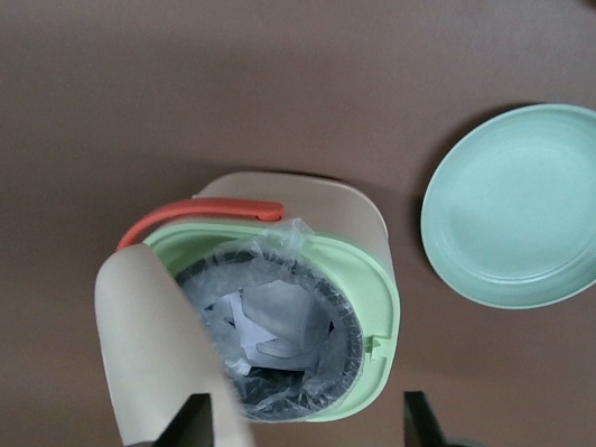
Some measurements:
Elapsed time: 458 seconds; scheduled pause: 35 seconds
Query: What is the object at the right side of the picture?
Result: Plate
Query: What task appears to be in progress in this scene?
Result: Opening or closing a lidded container
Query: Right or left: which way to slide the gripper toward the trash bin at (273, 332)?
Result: left
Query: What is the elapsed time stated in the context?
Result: 458 seconds
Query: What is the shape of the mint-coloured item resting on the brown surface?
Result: It is round.
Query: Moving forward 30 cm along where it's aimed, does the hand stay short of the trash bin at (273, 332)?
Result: no
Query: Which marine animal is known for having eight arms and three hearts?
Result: The octopus
